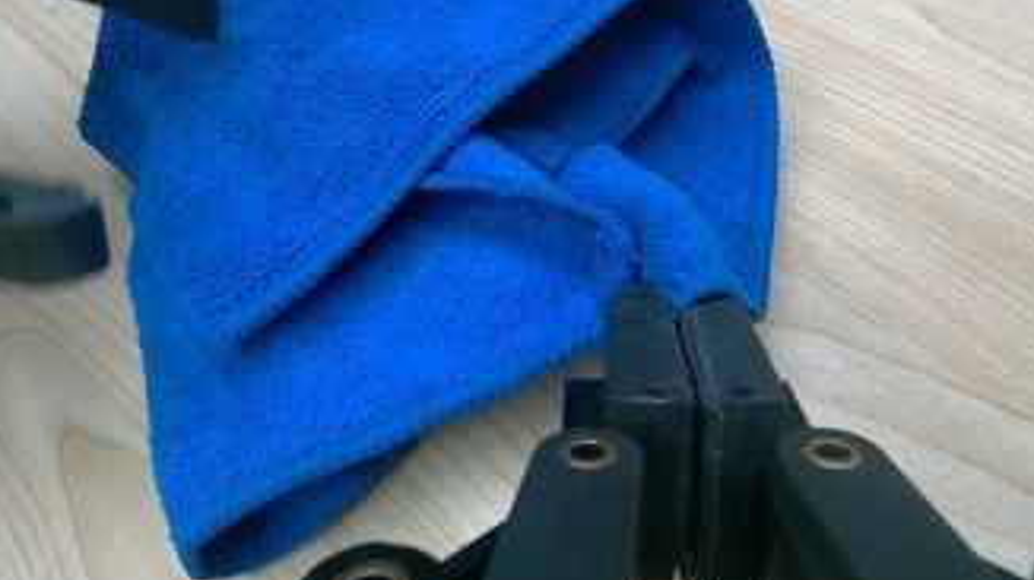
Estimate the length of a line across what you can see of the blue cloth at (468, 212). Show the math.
Real span ≈ 14.8 cm
Endpoints: (131, 285), (776, 147)
Span in pixels = √((776 − 131)² + (285 − 147)²) = 660 px
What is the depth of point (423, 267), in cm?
12.7
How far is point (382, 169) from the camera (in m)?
0.137
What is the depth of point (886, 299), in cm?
14.7
